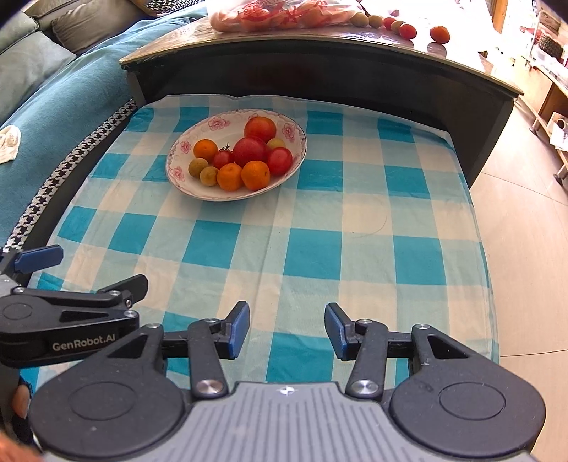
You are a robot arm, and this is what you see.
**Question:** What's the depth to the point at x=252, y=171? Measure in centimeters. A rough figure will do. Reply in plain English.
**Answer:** Maybe 28 centimetres.

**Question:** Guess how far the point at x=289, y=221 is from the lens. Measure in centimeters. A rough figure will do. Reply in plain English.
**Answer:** Estimated at 30 centimetres.

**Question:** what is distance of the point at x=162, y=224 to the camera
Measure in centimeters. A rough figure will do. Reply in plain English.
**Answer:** I'd say 30 centimetres.

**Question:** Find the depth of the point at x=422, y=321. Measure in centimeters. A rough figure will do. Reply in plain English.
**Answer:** Depth: 22 centimetres.

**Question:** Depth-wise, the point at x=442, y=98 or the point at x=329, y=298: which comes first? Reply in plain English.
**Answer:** The point at x=329, y=298, I think.

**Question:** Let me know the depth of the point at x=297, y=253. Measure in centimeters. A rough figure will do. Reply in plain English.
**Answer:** I'd say 27 centimetres.

